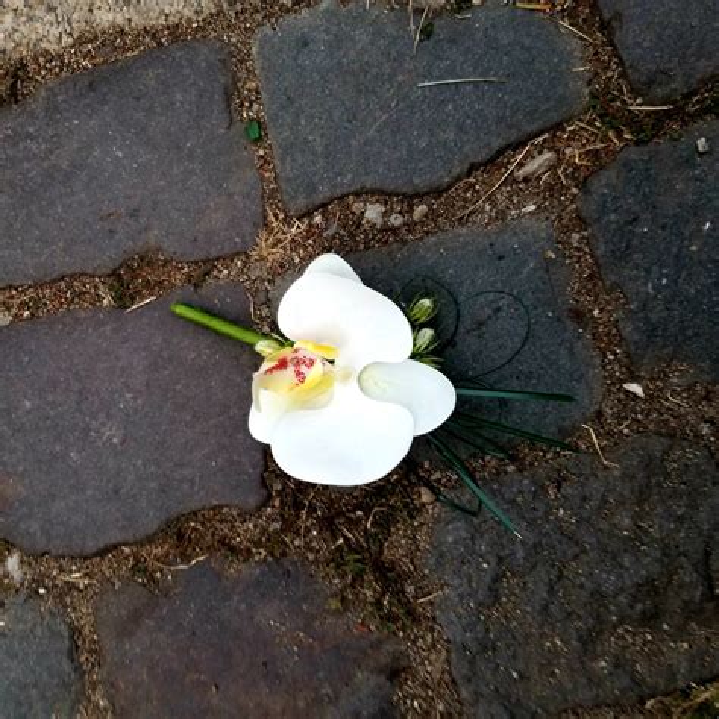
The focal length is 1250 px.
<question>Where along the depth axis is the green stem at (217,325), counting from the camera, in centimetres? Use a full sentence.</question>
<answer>The green stem at (217,325) lies at roughly 54.1 centimetres from the camera.</answer>
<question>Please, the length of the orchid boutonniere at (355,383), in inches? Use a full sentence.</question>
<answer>In real life, the orchid boutonniere at (355,383) is about 6.3 inches long.</answer>
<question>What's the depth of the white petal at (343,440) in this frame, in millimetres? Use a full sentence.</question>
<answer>From the lens, the white petal at (343,440) is about 485 millimetres away.</answer>
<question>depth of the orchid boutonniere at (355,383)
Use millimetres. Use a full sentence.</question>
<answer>The estimated depth of the orchid boutonniere at (355,383) from the camera is 488 millimetres.</answer>
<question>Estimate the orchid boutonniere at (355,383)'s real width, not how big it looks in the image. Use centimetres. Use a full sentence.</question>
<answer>The true width of the orchid boutonniere at (355,383) is 7.6 centimetres.</answer>
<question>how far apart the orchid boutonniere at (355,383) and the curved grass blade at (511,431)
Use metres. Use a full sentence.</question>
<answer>distance from the orchid boutonniere at (355,383) to the curved grass blade at (511,431) is roughly 0.069 metres</answer>
